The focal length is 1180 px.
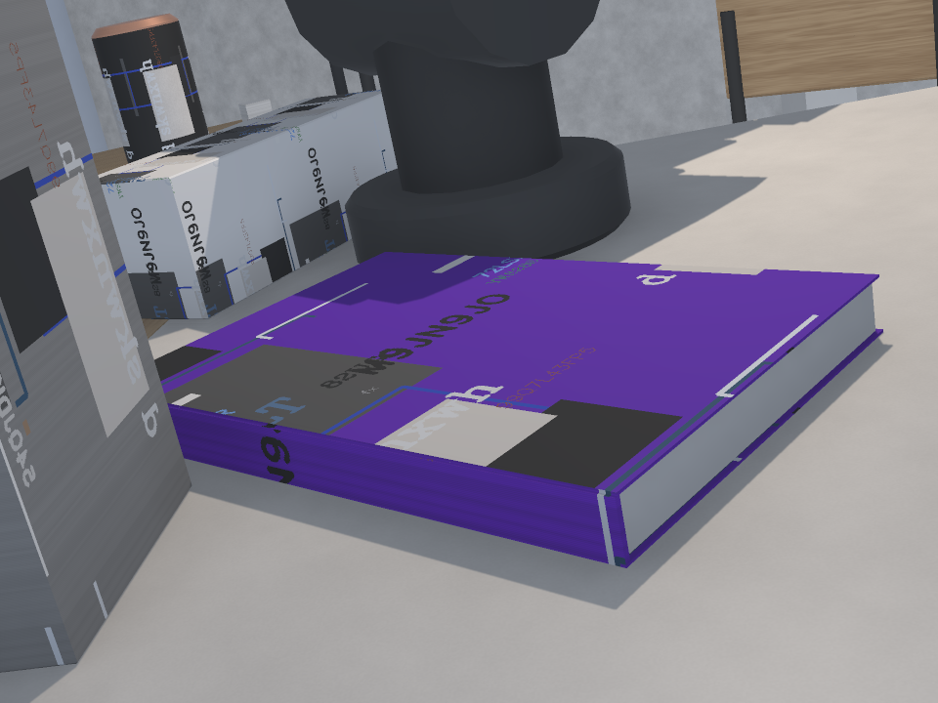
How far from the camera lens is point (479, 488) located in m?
0.311

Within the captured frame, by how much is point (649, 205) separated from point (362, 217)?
0.494ft

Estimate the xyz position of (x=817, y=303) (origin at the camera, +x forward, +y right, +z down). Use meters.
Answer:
(0.372, 0.110, -0.015)

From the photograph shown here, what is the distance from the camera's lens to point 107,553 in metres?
0.317

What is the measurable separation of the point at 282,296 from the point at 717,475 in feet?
1.010

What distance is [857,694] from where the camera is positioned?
22.9 cm

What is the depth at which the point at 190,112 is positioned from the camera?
0.721 metres

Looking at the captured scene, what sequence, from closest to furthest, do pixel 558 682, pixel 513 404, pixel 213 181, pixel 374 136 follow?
pixel 558 682 < pixel 513 404 < pixel 213 181 < pixel 374 136

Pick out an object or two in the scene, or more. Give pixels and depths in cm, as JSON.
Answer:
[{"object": "book", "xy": [519, 388], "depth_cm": 35.4}]

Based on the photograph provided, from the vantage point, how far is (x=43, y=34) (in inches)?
12.80

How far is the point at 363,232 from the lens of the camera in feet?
1.860

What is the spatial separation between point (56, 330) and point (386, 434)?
9.5 centimetres

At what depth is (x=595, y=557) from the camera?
0.292 m

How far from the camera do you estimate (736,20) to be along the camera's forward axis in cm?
223.6

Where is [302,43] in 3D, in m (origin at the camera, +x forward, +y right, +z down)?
(3.951, -0.559, -1.034)

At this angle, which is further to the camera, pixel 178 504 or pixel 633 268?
pixel 633 268

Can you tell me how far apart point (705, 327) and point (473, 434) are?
91 millimetres

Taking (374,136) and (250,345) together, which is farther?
(374,136)
